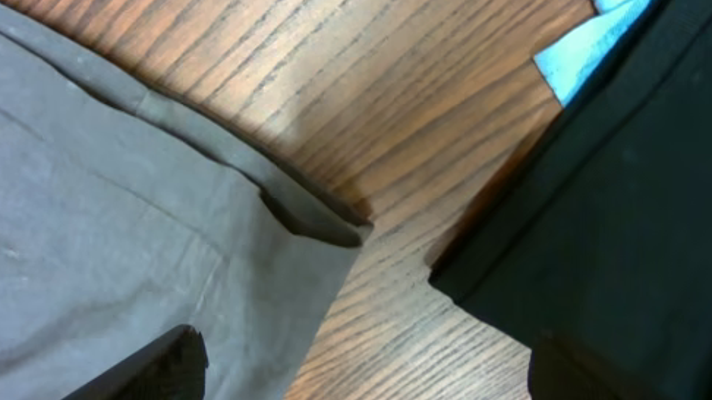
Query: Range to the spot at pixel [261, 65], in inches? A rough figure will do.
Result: 7 in
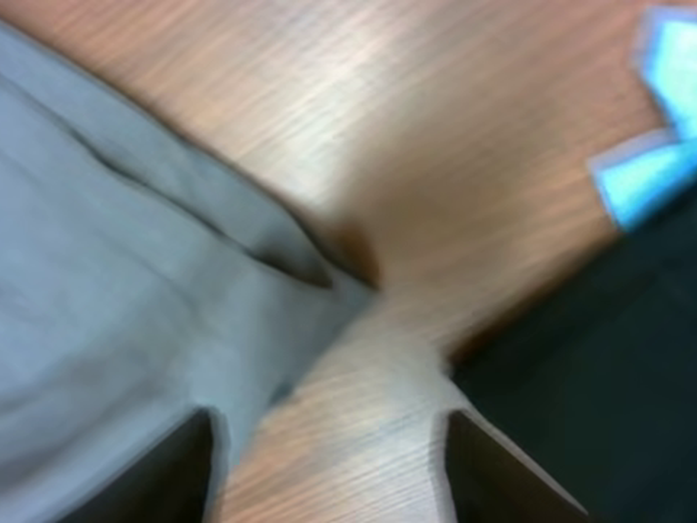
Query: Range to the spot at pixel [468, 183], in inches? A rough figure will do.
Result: 7 in
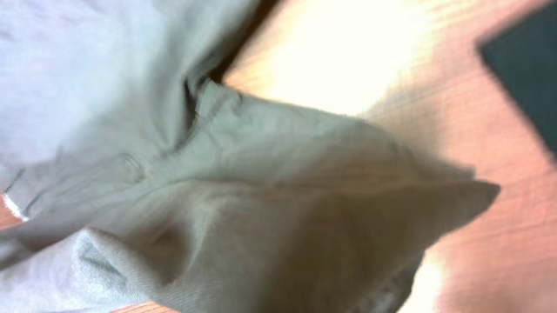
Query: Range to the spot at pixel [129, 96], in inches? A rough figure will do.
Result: 12 in
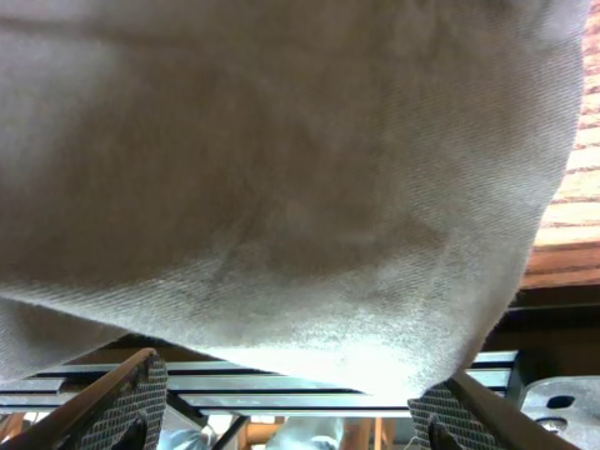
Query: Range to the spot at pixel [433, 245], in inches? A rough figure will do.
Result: 3 in
